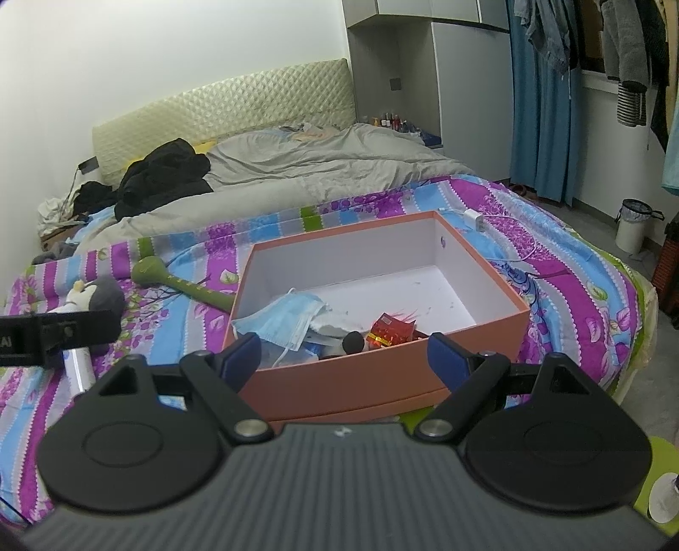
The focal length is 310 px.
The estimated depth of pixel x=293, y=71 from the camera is 1.78 m.
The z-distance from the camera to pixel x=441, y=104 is 1.78 m.
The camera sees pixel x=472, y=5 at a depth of 1.44 m.
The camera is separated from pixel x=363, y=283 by 0.59 m.
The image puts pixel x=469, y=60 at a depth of 1.67 m.
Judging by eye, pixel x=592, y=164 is 1.64 m from the camera.
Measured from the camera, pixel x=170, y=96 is 1.61 m away.
